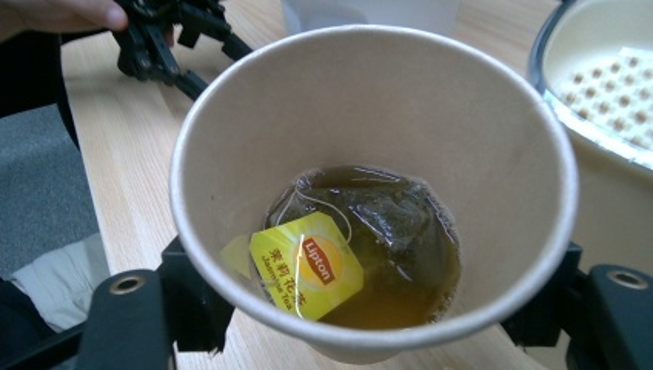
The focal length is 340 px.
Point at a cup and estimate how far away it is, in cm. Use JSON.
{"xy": [379, 96], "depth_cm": 9.7}
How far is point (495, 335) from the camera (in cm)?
17.6
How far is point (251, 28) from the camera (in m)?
0.432
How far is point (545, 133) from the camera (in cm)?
6.9
